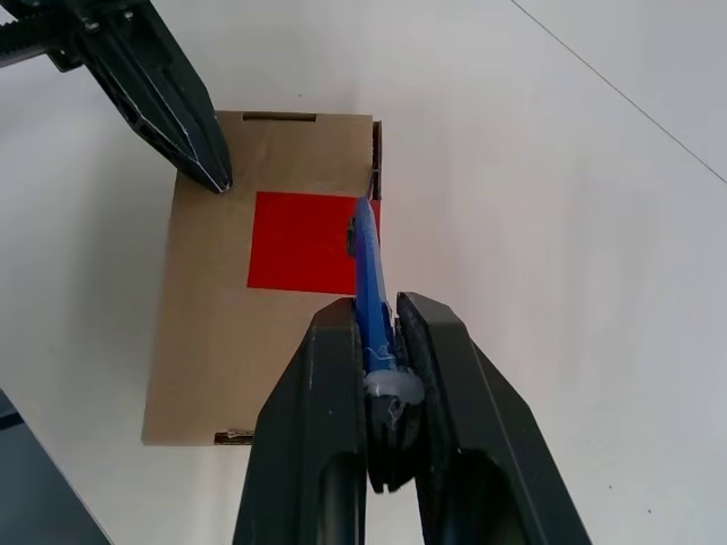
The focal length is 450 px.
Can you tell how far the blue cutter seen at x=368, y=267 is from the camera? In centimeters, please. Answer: 9.4 cm
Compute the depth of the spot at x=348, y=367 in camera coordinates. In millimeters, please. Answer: 66 mm
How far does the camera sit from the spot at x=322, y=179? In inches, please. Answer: 7.1 in
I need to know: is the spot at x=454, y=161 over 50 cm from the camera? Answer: Nope
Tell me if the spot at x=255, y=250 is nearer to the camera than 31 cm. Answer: Yep
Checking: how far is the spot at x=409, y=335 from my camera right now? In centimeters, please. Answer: 7.9 cm
